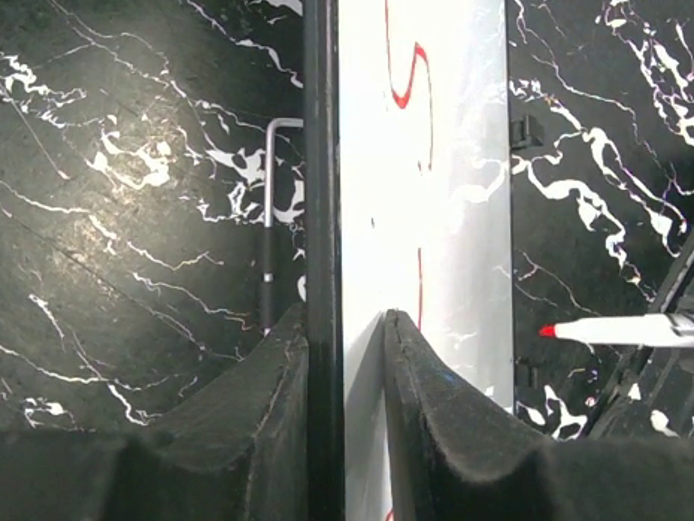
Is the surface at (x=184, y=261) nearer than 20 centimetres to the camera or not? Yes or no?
No.
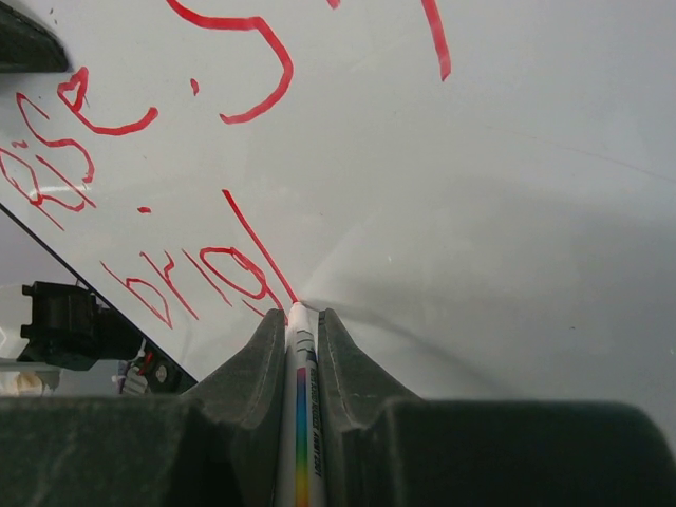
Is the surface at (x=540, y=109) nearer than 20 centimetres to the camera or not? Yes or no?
Yes.
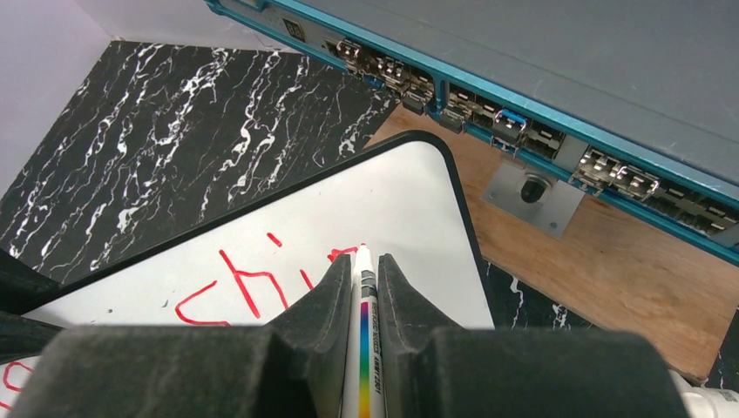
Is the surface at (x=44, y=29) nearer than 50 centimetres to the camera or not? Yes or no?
No.
